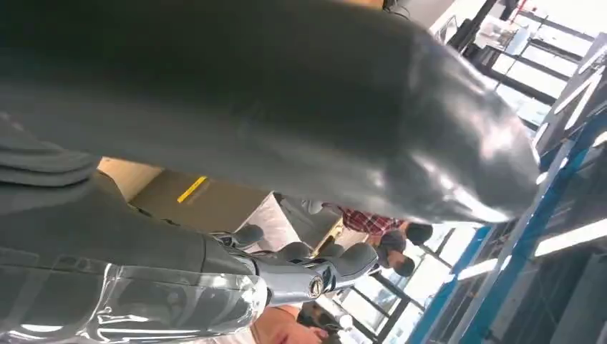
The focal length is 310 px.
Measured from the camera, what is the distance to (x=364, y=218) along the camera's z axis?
2074 mm

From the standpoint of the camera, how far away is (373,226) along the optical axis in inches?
80.33
